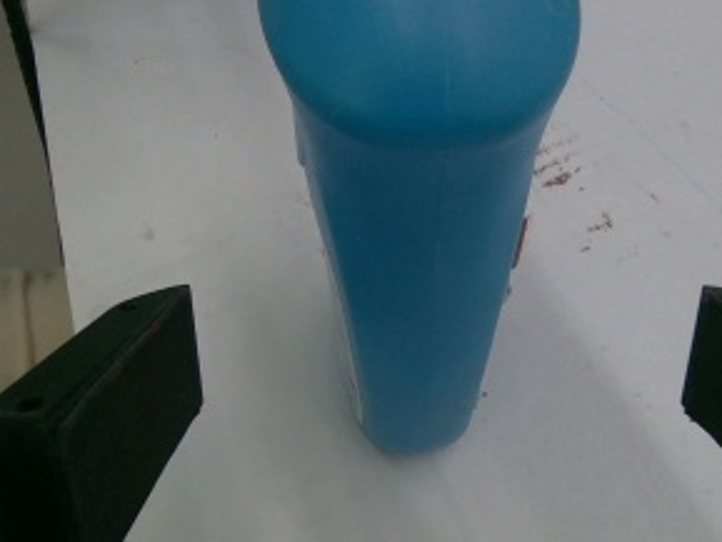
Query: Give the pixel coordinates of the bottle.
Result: (423, 216)
